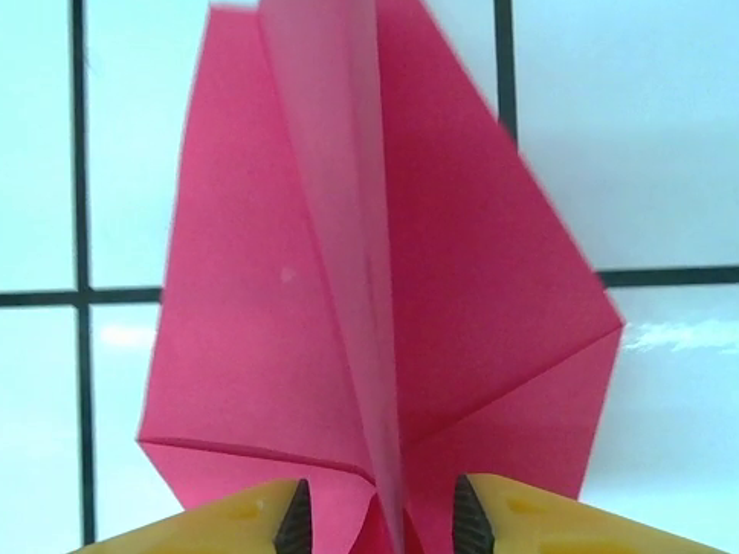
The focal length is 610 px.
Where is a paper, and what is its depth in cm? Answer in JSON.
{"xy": [319, 176], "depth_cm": 11.9}
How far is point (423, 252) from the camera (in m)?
0.127
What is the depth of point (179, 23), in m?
0.139
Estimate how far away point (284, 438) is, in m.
0.133
